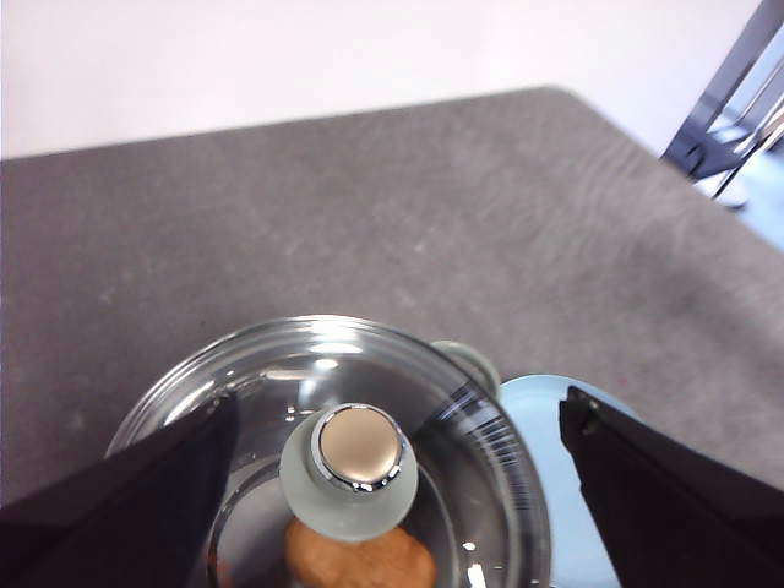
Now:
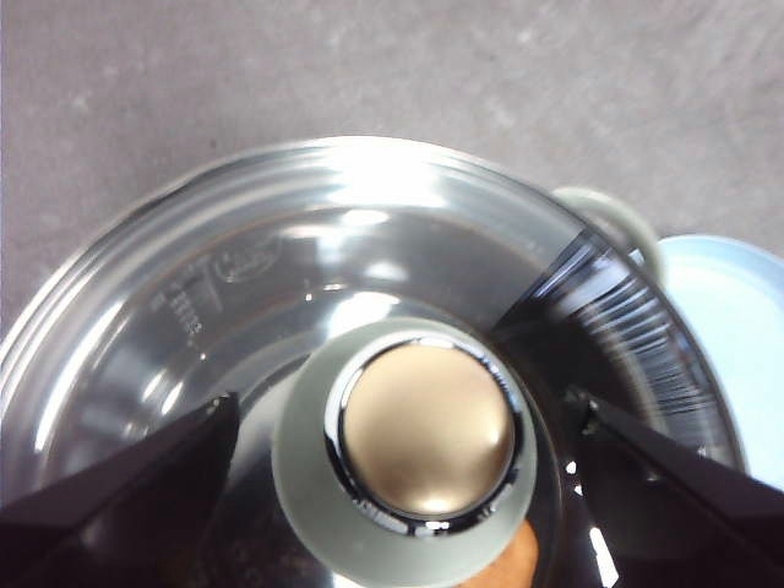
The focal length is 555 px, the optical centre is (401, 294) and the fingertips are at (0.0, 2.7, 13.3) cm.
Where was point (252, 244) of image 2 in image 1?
[255, 378]
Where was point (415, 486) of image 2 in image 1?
[355, 468]
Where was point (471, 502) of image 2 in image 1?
[381, 475]
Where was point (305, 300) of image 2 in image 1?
[287, 421]
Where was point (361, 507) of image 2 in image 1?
[330, 481]
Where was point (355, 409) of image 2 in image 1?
[326, 437]
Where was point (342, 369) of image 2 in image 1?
[318, 421]
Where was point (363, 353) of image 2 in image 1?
[327, 413]
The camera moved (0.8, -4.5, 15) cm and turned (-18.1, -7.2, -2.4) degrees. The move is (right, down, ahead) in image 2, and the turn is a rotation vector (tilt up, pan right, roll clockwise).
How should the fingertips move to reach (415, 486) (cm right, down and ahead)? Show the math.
Match in image 1: (355, 468)
Lens distortion: small
Without the rotation = (355, 468) rotated by (18.1, 7.2, 2.4) degrees = (423, 286)
Parallax in y = 286 - 486 = -200 px
Pixels from centre = 286 - 294 = -8 px
Depth = (focal length * move down - pixels from centre * move ahead) / parallax = (555 * (-4.5) - (-8) * 15) / (-200) = (-2497.5 - (-120)) / (-200) = -2377.5 / (-200) = 11.9 cm
Right of the camera = (x - centre x) * depth / focal length = (415 - 401) * 11.9 / 555 = 0.3 cm
Down from the camera = (y - centre y) * depth / focal length = (486 - 294) * 11.9 / 555 = 4.1 cm
Offset = (right, down, depth) - fingertips = (0.3, 4.1, 11.9) - (0.0, 2.7, 13.3) = (0.3, 1.4, -1.4) cm
Between the fingers? yes
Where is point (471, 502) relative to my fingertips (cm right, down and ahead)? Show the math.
Match in image 1: (381, 475)
Lens distortion: small
Without the rotation = (381, 475) rotated by (18.1, 7.2, 2.4) degrees = (447, 294)
Parallax in y = 294 - 502 = -208 px
Pixels from centre = 294 - 294 = 0 px
Depth = (focal length * move down - pixels from centre * move ahead) / parallax = (555 * (-4.5) - 0 * 15) / (-208) = (-2497.5 - 0) / (-208) = -2497.5 / (-208) = 12.0 cm
Right of the camera = (x - centre x) * depth / focal length = (471 - 401) * 12.0 / 555 = 1.5 cm
Down from the camera = (y - centre y) * depth / focal length = (502 - 294) * 12.0 / 555 = 4.5 cm
Offset = (right, down, depth) - fingertips = (1.5, 4.5, 12.0) - (0.0, 2.7, 13.3) = (1.5, 1.8, -1.3) cm
Between the fingers? maybe
